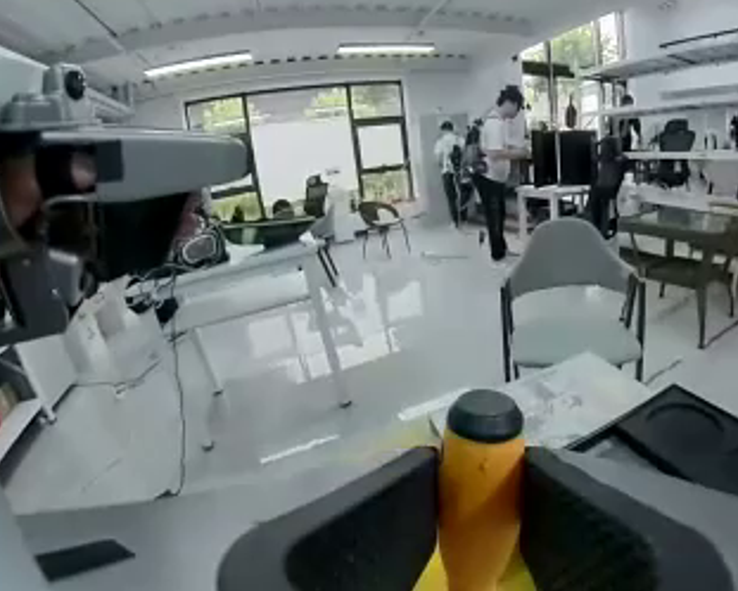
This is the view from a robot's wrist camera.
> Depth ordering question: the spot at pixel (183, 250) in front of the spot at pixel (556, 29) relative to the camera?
Yes.
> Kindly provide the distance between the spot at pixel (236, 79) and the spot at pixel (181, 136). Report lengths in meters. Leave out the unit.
5.93
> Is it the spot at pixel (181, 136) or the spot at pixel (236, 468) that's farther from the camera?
spot at pixel (236, 468)
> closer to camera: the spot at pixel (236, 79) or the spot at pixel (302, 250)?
spot at pixel (302, 250)
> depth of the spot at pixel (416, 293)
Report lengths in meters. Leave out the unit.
3.16
